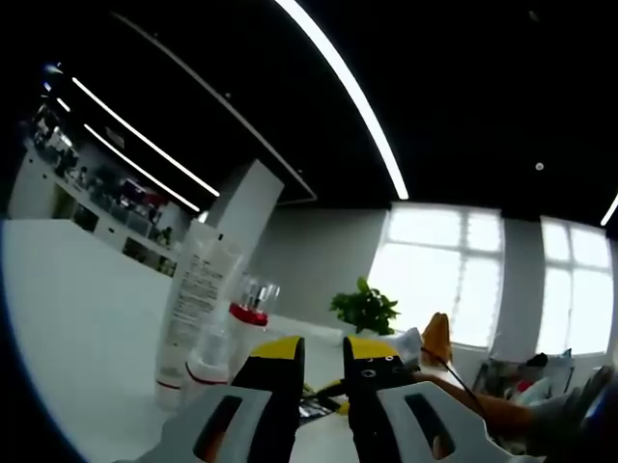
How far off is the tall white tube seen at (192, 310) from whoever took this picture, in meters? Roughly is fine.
The depth is 0.14m.
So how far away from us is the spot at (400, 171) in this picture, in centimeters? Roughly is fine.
Approximately 214cm.
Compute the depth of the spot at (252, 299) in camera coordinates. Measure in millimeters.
About 200mm.
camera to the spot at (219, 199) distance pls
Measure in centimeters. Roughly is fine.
Roughly 293cm from the viewpoint.
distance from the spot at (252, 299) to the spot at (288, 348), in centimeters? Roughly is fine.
It comes to 12cm.
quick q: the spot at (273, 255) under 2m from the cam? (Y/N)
N.
